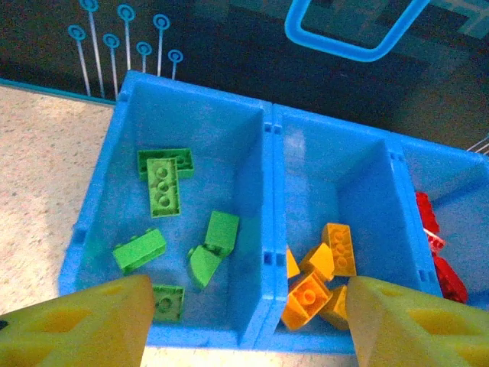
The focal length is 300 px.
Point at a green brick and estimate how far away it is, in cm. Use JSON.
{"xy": [162, 170], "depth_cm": 33.7}
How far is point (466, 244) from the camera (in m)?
0.389
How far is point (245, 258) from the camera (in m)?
0.284
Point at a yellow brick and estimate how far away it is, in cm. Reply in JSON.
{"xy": [318, 260], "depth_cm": 33.7}
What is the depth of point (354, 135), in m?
0.345
